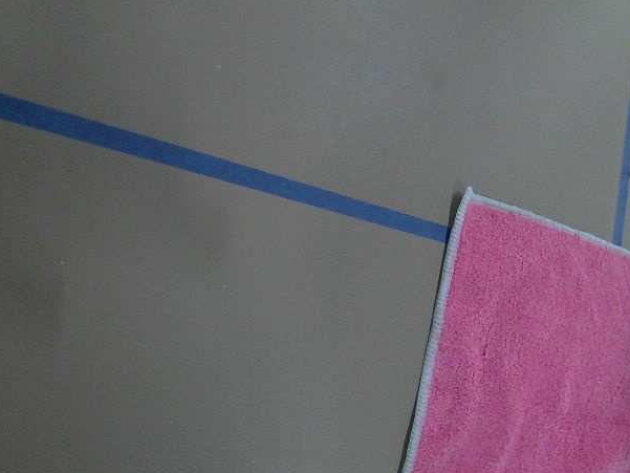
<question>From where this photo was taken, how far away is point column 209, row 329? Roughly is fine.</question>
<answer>Around 9 in</answer>
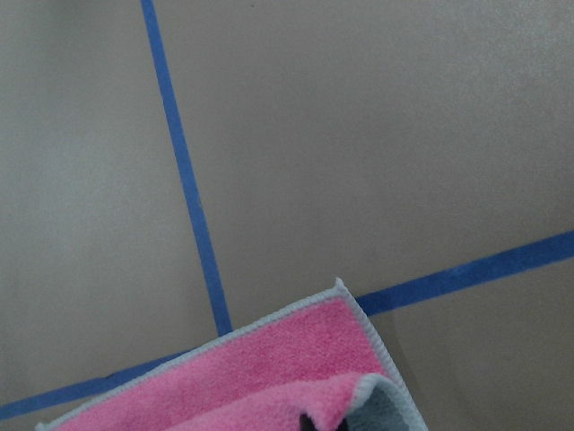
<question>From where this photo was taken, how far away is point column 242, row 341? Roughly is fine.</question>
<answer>Around 9 in</answer>
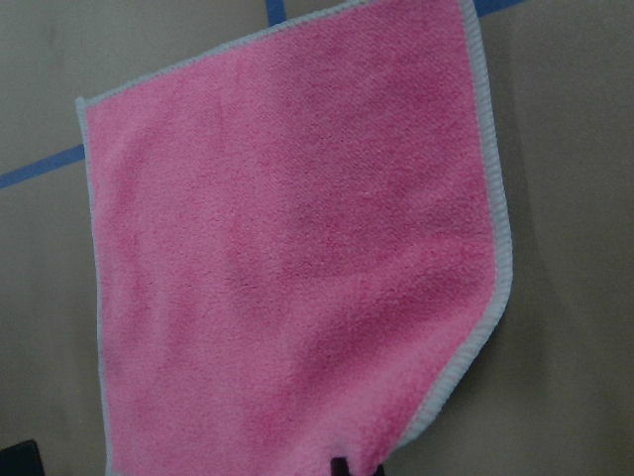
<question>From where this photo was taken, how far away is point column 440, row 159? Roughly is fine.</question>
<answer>Around 8 in</answer>
